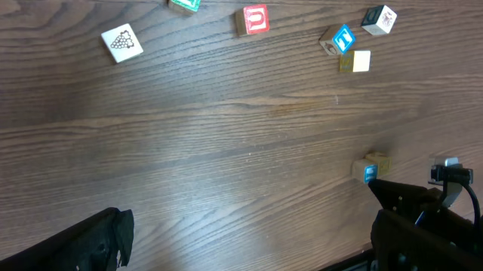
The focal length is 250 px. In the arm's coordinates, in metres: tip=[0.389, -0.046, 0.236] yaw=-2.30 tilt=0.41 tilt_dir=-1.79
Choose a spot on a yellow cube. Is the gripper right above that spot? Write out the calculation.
Yellow cube: pixel (356, 59)
Where the gripper would land: (173, 116)
Gap right in the picture ≈ 0.261 m
Gap up in the picture ≈ 0.076 m
Picture right, in the arm's axes = (cos(yaw), sin(yaw)) = (cos(-2.30), sin(-2.30)) = (-0.666, -0.746)
Picture up, in the arm's axes = (-sin(yaw), cos(yaw)) = (0.746, -0.666)
Move = gap right × picture right + gap up × picture up = 0.261 × (-0.666, -0.746) + 0.076 × (0.746, -0.666) = (-0.117, -0.245) m
New position = tip + move = (0.389, -0.046) + (-0.117, -0.245) = (0.272, -0.291) m
Length of the move = √((-0.117)² + (-0.245)²) = 0.272 m
Lined up (within 0.02 m)? 0.272 ≥ 0.02, so no
